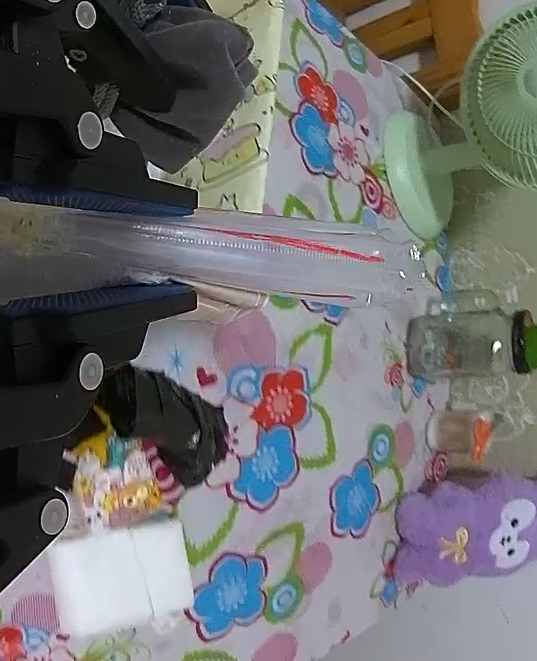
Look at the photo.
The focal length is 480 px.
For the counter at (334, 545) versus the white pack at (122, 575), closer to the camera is the white pack.
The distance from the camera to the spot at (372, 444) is 48.5 cm.
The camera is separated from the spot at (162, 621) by 28.8 cm.
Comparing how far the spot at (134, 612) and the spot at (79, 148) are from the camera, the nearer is the spot at (79, 148).
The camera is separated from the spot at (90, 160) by 8.0 cm.
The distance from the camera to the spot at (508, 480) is 51.0 cm.
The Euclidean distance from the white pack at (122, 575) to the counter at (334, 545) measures 24.6 cm.
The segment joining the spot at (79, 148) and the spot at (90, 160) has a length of 0.6 cm.
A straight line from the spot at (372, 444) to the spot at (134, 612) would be 31.0 cm long.
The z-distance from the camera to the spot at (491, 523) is 47.9 cm.
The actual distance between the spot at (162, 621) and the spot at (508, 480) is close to 42.5 cm.
